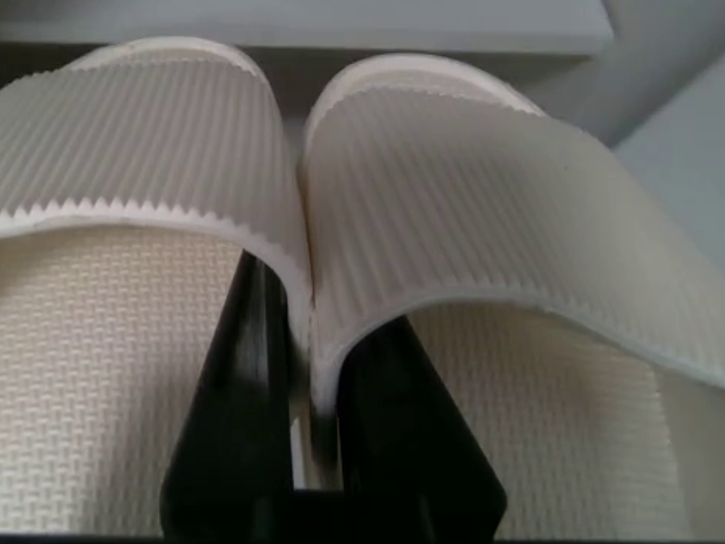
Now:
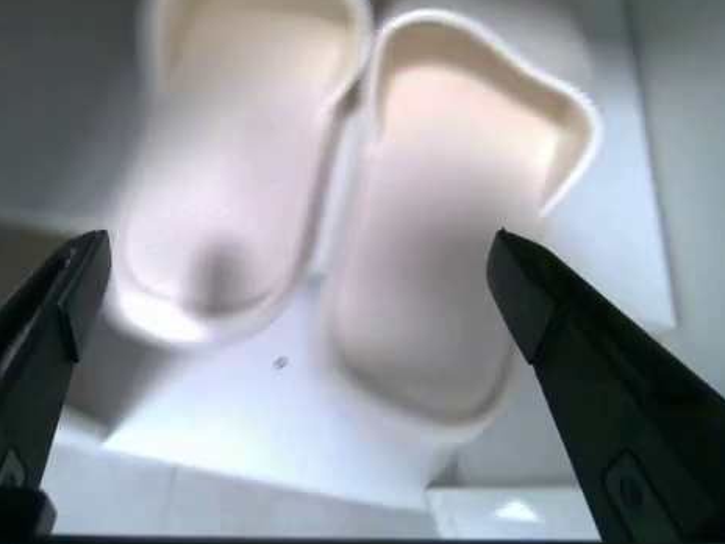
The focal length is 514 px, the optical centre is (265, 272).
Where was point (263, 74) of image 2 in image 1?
out of view
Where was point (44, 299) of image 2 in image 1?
on the gripper
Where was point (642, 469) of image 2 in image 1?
on the gripper
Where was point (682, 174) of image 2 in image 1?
out of view
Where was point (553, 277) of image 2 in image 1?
on the gripper
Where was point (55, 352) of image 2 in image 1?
on the gripper
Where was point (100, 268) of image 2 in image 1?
on the gripper
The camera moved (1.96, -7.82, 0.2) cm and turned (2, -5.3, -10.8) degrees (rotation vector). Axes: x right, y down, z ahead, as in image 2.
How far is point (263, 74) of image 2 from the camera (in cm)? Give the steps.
Match in image 1: out of view, so can't triangulate
Depth by eye ~ 20.4 cm
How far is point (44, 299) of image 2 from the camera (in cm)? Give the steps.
Match in image 1: it moves with the camera, so can't triangulate
Depth by eye ~ 9.6 cm
